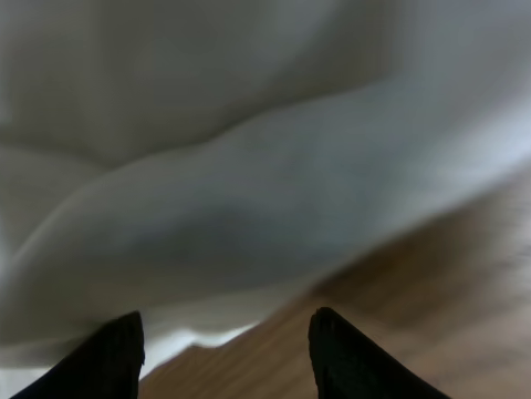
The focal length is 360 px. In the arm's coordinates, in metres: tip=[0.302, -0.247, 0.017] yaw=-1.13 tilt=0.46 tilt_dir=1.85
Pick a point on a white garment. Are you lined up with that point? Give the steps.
White garment: pixel (53, 225)
Spot straight below the gripper: (254, 284)
Offset right in the picture ≈ -0.075 m
Offset up in the picture ≈ 0.009 m
Picture right, in the arm's axes = (cos(yaw), sin(yaw)) = (cos(-1.13), sin(-1.13)) = (0.427, -0.904)
Picture up, in the arm's axes = (-sin(yaw), cos(yaw)) = (0.904, 0.427)
Move = offset right * picture right + offset up * picture up = -0.075 * (0.427, -0.904) + 0.009 * (0.904, 0.427) = (-0.024, 0.072) m
Target = tip + move = (0.302, -0.247) + (-0.024, 0.072) = (0.278, -0.175) m
Length of the move = sqrt((-0.024)^2 + 0.072^2) = 0.076 m
Lined up (within 0.02 m)? 0.076 >= 0.02, so no
